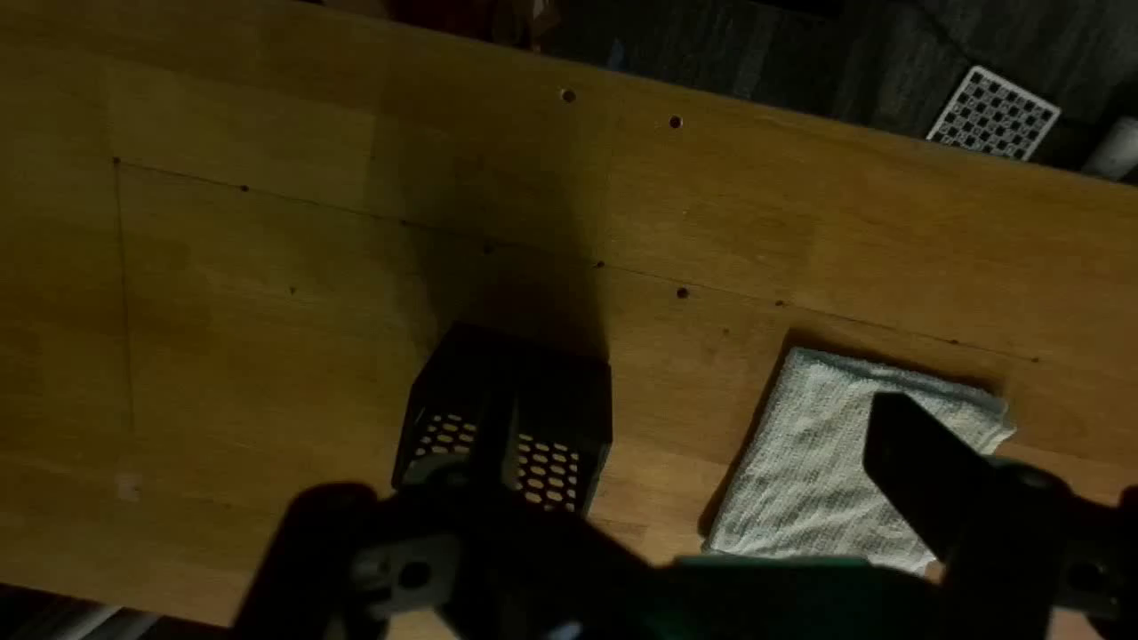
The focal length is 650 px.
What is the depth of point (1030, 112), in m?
1.260
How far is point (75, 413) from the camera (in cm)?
60.0
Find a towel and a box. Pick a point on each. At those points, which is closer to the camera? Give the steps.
Towel: at (800, 471), depth ≈ 56.9 cm
Box: at (556, 383), depth ≈ 48.7 cm
Depths: 48.7 < 56.9
Closer to the camera: box
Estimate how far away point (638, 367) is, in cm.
54.7
